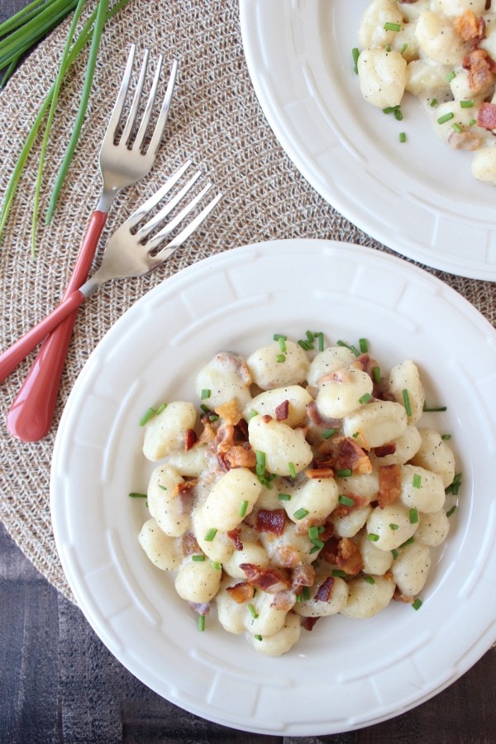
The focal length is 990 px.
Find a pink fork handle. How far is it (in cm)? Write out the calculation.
Location: (53, 354)
Edge pixels: (21, 440), (101, 212)
Size in the image = sqrt((101 - 21)**2 + (440 - 212)**2) = 242 px
True size ~ 11.8 cm
Distance = focal length * true size / size in the image = 990 * 11.8 / 242 = 48.3 cm
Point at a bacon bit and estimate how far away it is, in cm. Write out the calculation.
Location: (265, 578)
Edge pixels: (240, 566), (290, 588)
Size in the image = sqrt((290 - 240)**2 + (588 - 566)**2) = 55 px
True size ~ 2.4 cm
Distance = focal length * true size / size in the image = 990 * 2.4 / 55 = 43.2 cm
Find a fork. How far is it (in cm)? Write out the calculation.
Location: (116, 176)
Edge pixels: (23, 441), (159, 57)
Size in the image = sqrt((159 - 23)**2 + (441 - 57)**2) = 407 px
True size ~ 20.0 cm
Distance = focal length * true size / size in the image = 990 * 20.0 / 407 = 48.6 cm
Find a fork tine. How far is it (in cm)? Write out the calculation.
Location: (121, 96)
Edge pixels: (110, 137), (135, 44)
Size in the image = sqrt((135 - 110)**2 + (137 - 44)**2) = 96 px
True size ~ 4.7 cm
Distance = focal length * true size / size in the image = 990 * 4.7 / 96 = 48.5 cm
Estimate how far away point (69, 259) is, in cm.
49.3
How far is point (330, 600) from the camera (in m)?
0.45
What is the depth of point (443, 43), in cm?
45.0
